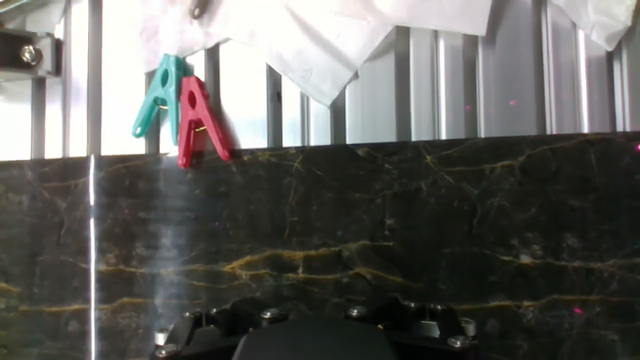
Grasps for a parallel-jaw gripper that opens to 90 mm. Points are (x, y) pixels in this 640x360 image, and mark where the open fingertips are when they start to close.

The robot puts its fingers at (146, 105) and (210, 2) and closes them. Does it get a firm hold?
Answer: No

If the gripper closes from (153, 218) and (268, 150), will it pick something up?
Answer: No

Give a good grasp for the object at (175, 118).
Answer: [[148, 157], [218, 57]]

